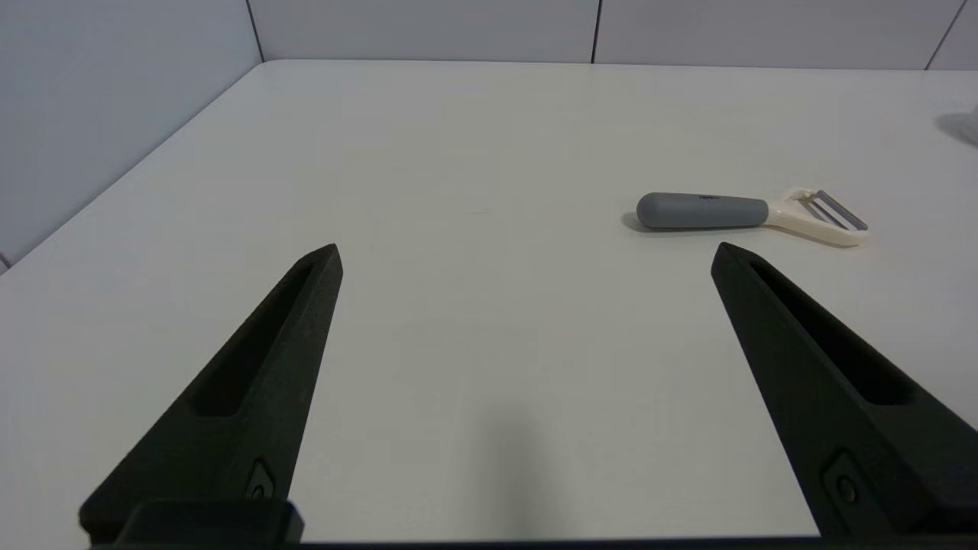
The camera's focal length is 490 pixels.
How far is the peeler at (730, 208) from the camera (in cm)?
33.2
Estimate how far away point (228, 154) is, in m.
0.413
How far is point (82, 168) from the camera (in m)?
0.347
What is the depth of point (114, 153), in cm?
37.5
